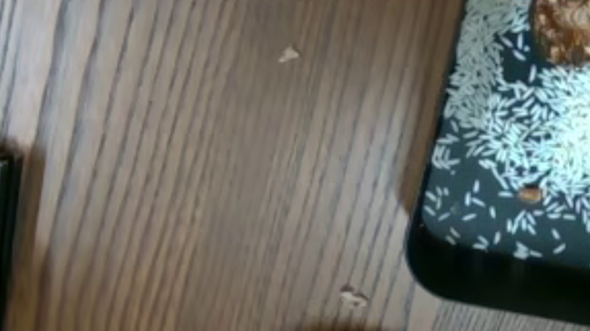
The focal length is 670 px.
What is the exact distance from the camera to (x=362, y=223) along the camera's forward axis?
0.307m

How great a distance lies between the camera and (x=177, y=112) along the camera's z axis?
11.99 inches

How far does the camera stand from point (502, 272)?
29.8 cm

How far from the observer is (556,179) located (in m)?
0.287

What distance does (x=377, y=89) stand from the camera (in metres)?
0.290

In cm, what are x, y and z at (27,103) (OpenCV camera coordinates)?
(-11.8, -2.7, 31.2)

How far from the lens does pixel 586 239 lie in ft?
0.960

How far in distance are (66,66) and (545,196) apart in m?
0.220

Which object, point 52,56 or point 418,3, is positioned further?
point 52,56

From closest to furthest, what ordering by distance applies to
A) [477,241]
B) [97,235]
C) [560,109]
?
[560,109] → [477,241] → [97,235]

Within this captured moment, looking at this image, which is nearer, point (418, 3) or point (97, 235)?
point (418, 3)

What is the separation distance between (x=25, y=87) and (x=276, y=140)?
11.3 cm

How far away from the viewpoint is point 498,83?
0.917ft

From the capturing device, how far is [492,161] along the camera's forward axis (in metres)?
0.289

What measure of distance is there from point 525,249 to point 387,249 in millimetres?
64

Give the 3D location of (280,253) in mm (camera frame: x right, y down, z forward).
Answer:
(-6, 42, 316)

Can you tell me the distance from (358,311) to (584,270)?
108 mm

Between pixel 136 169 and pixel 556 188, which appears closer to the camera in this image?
pixel 556 188

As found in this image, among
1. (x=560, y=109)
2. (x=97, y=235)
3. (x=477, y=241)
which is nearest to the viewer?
(x=560, y=109)

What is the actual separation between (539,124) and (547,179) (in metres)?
0.026

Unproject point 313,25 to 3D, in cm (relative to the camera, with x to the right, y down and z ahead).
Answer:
(0.9, -5.9, 28.7)

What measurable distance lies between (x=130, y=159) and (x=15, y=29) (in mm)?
73

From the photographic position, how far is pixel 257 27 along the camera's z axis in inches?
11.44
